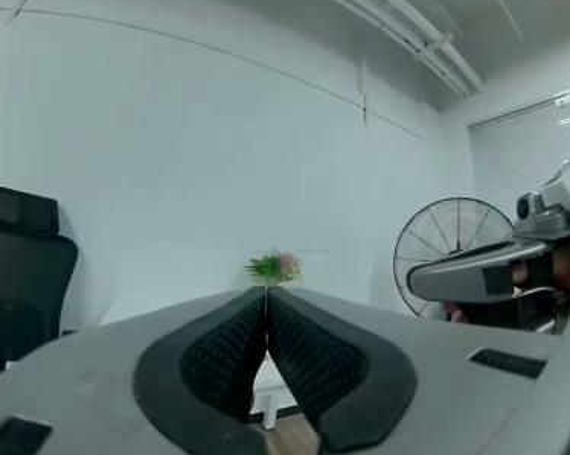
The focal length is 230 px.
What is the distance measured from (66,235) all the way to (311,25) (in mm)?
2107

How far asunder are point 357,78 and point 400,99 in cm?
57.3

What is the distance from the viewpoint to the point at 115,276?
858mm

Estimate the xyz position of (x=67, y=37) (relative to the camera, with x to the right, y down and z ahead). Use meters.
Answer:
(-1.110, -0.913, 0.603)

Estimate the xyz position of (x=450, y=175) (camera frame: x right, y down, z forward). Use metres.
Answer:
(1.771, -0.472, 2.160)

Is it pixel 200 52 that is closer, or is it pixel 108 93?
pixel 108 93

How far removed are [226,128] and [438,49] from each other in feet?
6.49

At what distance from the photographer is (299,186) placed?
1.30 meters

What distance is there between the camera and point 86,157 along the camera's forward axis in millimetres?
759

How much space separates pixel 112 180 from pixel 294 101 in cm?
111.6

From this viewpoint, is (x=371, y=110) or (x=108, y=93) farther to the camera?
(x=371, y=110)

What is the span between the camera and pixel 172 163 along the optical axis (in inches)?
37.72

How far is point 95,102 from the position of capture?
746mm

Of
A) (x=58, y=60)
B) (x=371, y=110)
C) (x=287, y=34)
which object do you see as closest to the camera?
(x=58, y=60)

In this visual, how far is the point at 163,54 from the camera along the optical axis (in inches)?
34.51

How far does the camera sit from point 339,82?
1.47 m

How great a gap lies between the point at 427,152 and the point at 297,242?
5.604 ft

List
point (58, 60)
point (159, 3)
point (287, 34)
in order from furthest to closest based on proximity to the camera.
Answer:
1. point (287, 34)
2. point (159, 3)
3. point (58, 60)

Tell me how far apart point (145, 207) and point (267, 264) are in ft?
2.00

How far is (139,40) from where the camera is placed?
800mm

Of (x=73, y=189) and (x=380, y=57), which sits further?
(x=380, y=57)

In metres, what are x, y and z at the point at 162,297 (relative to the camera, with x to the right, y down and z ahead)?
(-0.540, 0.336, 0.963)

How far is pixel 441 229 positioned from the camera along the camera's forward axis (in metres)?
1.25
